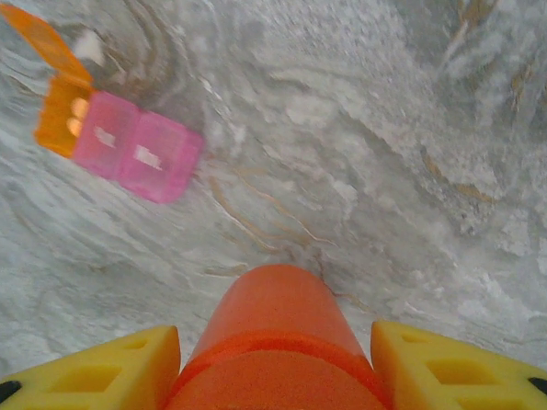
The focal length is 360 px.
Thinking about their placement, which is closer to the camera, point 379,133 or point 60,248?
point 379,133

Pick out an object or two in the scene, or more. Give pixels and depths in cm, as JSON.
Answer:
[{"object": "containers", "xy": [124, 140], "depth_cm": 17.3}, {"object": "orange bottle", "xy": [268, 305], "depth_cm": 9.7}, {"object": "marble worktop", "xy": [386, 167], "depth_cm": 16.9}]

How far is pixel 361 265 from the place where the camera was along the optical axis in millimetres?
174

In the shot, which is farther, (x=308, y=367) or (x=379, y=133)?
(x=379, y=133)

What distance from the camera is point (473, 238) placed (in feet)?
0.530

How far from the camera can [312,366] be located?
0.069m

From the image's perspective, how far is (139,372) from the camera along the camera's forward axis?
0.067 m

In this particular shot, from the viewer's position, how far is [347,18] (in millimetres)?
169

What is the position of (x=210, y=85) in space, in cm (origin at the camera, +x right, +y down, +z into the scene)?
(-3.3, -6.3, 18.6)

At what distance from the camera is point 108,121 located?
0.175 m

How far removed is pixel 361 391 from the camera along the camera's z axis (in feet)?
0.219

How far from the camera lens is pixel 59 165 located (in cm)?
21.1

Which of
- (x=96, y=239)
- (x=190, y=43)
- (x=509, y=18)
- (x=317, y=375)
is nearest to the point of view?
(x=317, y=375)

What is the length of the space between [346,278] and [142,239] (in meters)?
0.113

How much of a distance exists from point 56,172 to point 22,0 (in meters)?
0.105

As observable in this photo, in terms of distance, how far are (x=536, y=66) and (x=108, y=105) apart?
19.5 cm

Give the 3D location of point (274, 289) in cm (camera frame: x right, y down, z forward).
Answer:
(0.0, 2.8, 11.9)

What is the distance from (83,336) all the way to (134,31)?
7.10 inches
